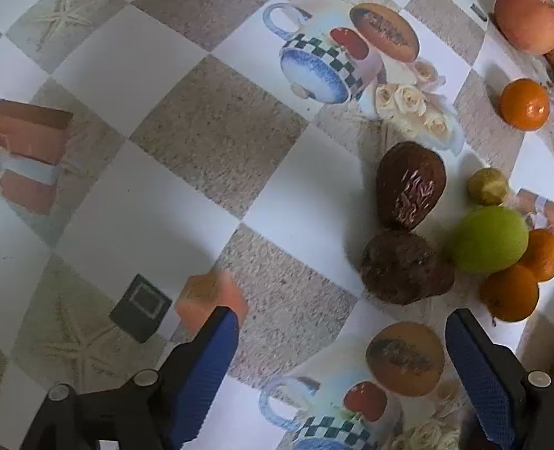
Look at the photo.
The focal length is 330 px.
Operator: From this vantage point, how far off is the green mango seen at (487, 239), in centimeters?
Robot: 14.4 cm.
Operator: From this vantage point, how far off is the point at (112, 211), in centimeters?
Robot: 13.6 cm.
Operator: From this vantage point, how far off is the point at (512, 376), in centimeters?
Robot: 6.4 cm.
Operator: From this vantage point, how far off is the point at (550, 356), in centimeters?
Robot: 18.3 cm.
